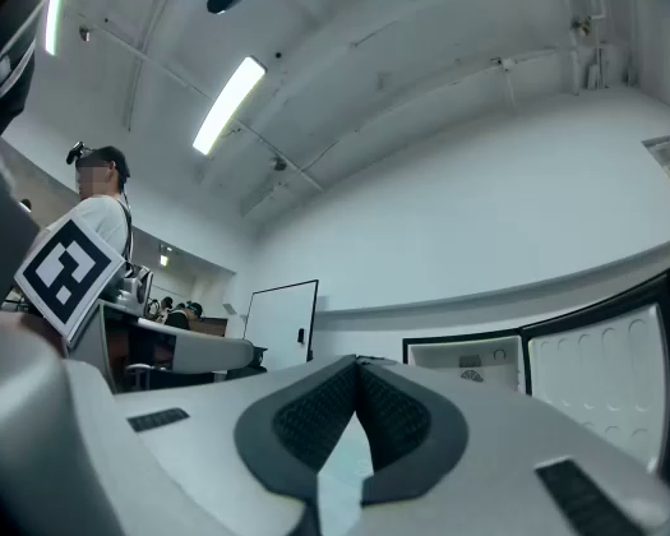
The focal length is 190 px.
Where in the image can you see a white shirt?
[93, 223]

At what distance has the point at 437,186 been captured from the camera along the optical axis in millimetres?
1278

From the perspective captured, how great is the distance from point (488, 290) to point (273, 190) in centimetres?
271.5

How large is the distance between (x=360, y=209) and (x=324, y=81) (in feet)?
4.161

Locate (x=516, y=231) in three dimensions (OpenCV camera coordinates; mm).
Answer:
(1014, -198, 801)

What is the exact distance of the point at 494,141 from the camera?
1.023 meters

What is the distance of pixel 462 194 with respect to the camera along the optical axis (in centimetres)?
110.8

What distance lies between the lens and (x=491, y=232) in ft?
2.963

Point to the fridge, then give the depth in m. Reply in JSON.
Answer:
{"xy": [463, 359], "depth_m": 0.629}

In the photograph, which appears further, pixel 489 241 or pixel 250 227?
pixel 250 227

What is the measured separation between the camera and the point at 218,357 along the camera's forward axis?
12.8cm

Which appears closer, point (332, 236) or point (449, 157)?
point (449, 157)

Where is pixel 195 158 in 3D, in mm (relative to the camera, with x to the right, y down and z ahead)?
(-2138, -1601, 2362)

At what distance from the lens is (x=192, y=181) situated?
2628mm

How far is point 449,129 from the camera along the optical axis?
1.367m

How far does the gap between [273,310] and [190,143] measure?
8.078ft

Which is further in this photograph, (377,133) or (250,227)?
(250,227)

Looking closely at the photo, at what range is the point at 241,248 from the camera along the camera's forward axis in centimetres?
323.8

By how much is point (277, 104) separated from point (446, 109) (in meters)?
1.623
